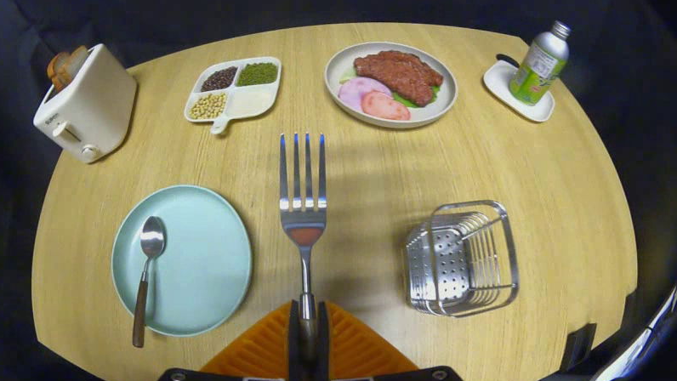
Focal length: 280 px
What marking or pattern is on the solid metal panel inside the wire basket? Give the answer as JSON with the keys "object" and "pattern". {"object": "metal basket panel", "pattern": "rows of small holes"}
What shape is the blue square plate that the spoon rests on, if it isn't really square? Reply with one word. Round
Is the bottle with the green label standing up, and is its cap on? The bottle is standing upright with its cap on.
Work out how far the spoon located at [146, 275] is from the camera's viewpoint. (in inches) 10.5 inches
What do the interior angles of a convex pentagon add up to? The interior angles of a convex pentagon add up to 540 degrees.
What depth would a depth sensor at the camera report for the table located at [524, 156]? (in inches) 14.0 inches
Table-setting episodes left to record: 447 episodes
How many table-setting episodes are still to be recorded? 447 episodes
Roughly how far is the table located at [524, 156] from the plate located at [205, 262] in the actual scene? (in inches) 18.7 inches
